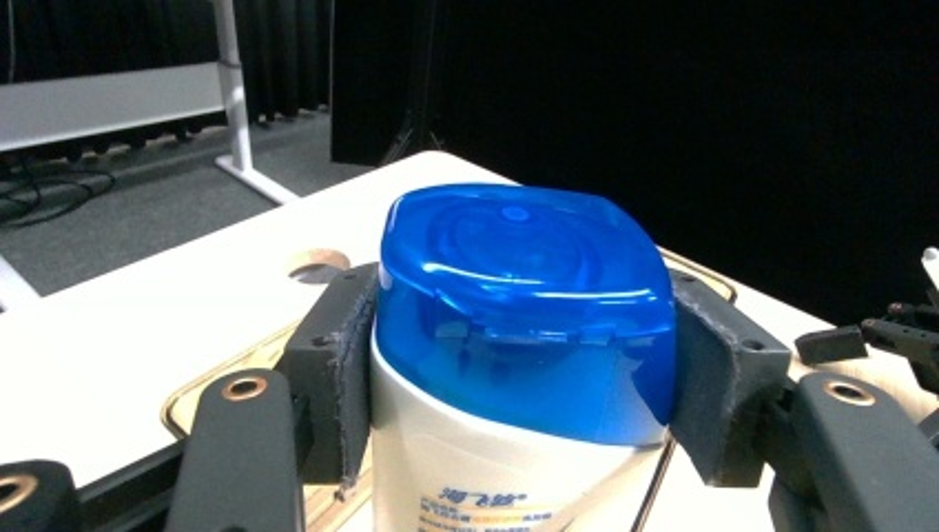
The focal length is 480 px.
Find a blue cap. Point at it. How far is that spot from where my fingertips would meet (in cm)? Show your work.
Where the fingertips would meet: at (510, 298), depth ≈ 11.4 cm
Blue cap: at (525, 322), depth ≈ 7.0 cm
Forward = object depth - fingertip depth = 7.0 - 11.4 = -4.4 cm
Right of the fingertips ≈ -0.1 cm
Down from the fingertips ≈ 0.1 cm
Total distance = √(forward² + right² + down²) = √((-4.4)² + (-0.1)² + 0.1²) = 4.4 cm
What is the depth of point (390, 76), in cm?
145.6
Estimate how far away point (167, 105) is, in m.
1.416
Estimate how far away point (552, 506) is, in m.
0.080
